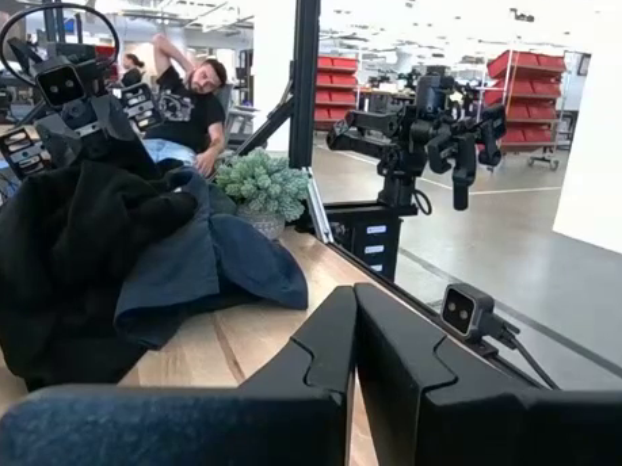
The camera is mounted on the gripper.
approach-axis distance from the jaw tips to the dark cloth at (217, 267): 347 millimeters
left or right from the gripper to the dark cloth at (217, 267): left
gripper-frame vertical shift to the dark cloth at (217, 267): down: 155 millimeters
